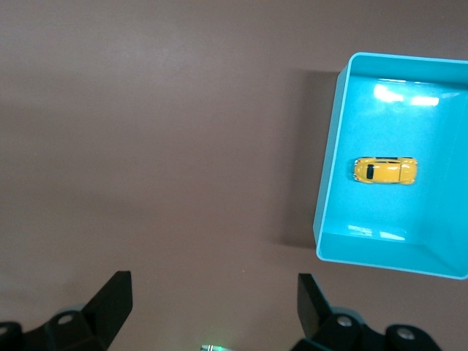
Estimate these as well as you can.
In this camera frame, the fingers aim at the yellow beetle car once they move up.
The TCP must translate sideways to align with the yellow beetle car, by twenty-five centimetres to the right.
Along where the gripper points, the separation between its tips and the yellow beetle car is thirty-three centimetres.
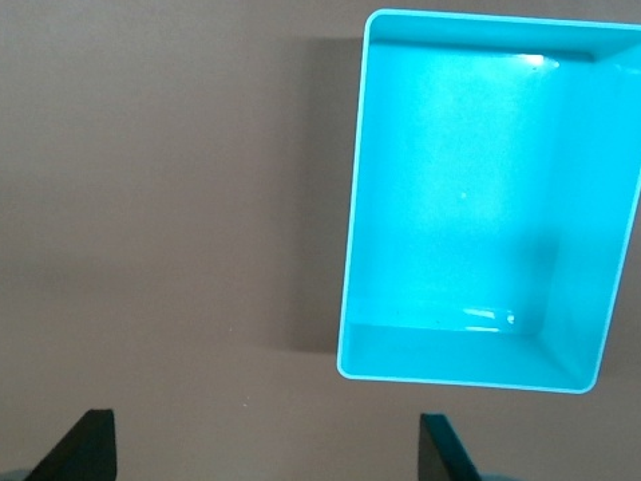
In this camera frame, the fingers aim at the rectangular turquoise plastic bin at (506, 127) once they move up.
The TCP must translate sideways to align with the rectangular turquoise plastic bin, by twenty-one centimetres to the right.
Along where the gripper points, the separation between its tips and the rectangular turquoise plastic bin is thirty-six centimetres.
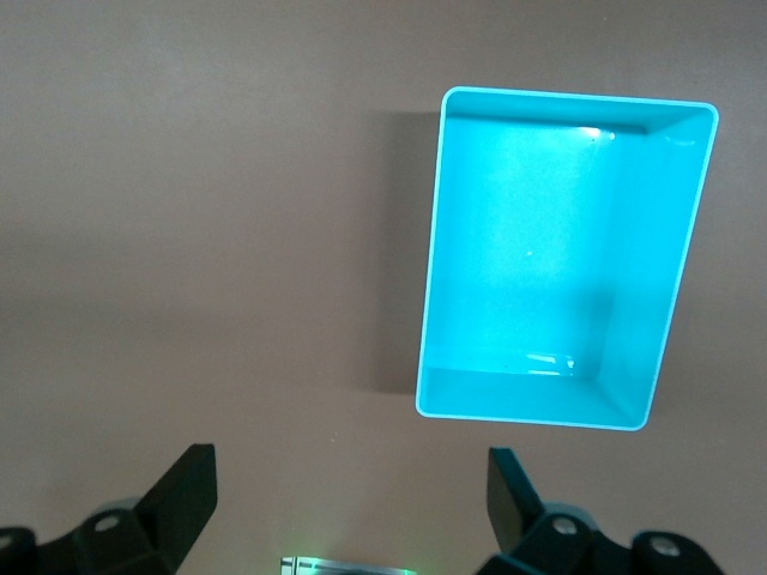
In this camera frame, the fingers aim at the rectangular turquoise plastic bin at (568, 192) once they move up.
The TCP must translate sideways to align with the rectangular turquoise plastic bin, by twenty-two centimetres to the right.
Along where the gripper points, the separation between its tips and the rectangular turquoise plastic bin is thirty-six centimetres.
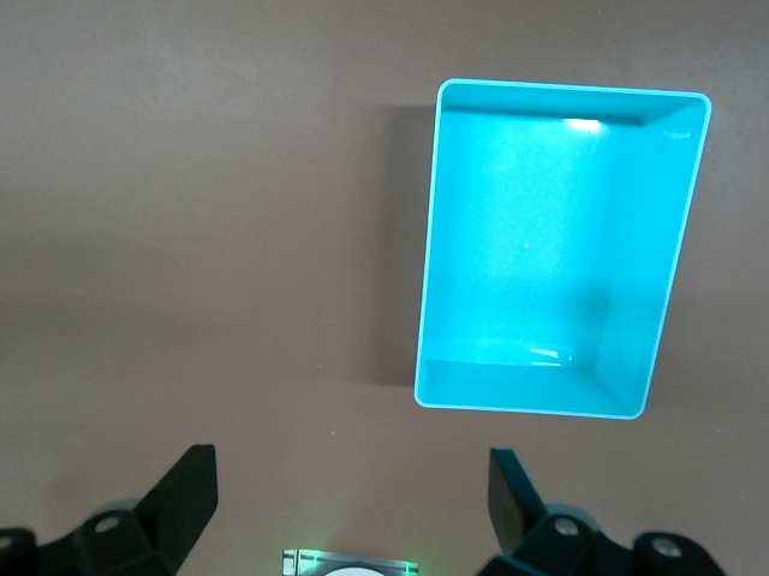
In this camera frame, the fingers aim at the rectangular turquoise plastic bin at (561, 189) once they move up.
The TCP must translate sideways to align with the rectangular turquoise plastic bin, by twenty-one centimetres to the right.
Along where the gripper points, the separation between its tips and the rectangular turquoise plastic bin is thirty-seven centimetres.
